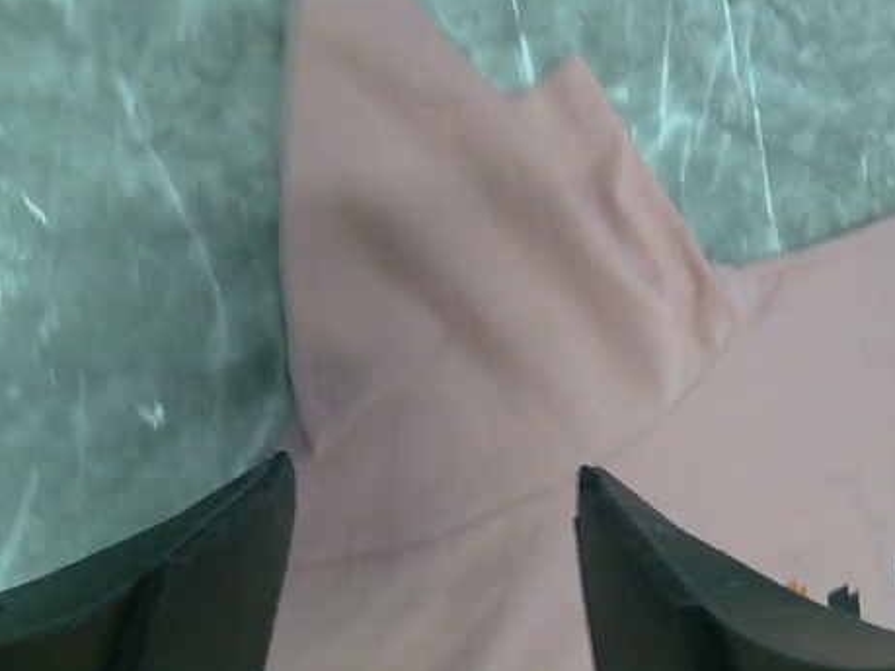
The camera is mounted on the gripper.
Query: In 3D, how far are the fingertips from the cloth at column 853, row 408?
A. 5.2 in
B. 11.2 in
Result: B.
